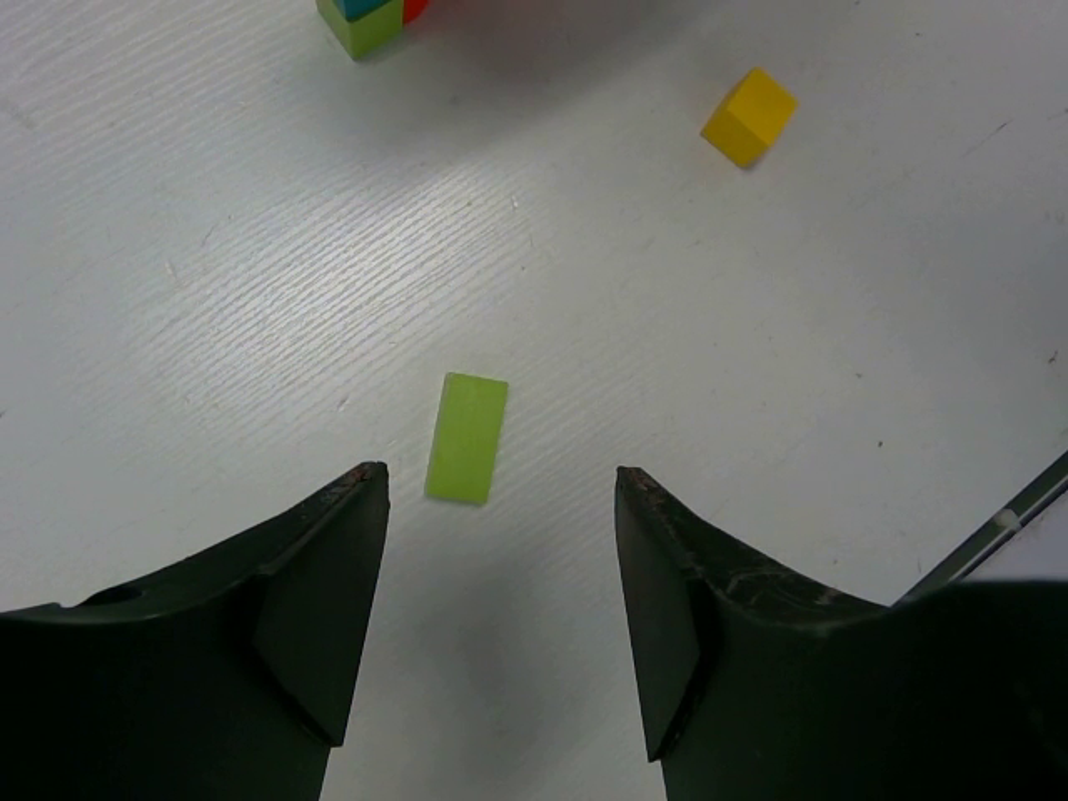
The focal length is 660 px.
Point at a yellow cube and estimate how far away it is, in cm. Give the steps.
Position in the image: (750, 115)
Endpoints: (725, 97), (776, 139)
Apparent size = √((776 − 725)² + (139 − 97)²) = 66 px
True size ≈ 2.8 cm
Depth = focal length × true size ÷ apparent size = 660 × 2.8 ÷ 66 = 28.0 cm
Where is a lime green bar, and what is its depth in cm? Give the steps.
Position in the image: (466, 436)
Endpoints: (454, 501), (478, 376)
Apparent size = √((478 − 454)² + (501 − 376)²) = 127 px
True size ≈ 5.1 cm
Depth = focal length × true size ÷ apparent size = 660 × 5.1 ÷ 127 = 26.5 cm
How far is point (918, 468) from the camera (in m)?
0.314
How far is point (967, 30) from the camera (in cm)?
32.1
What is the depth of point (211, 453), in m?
0.254
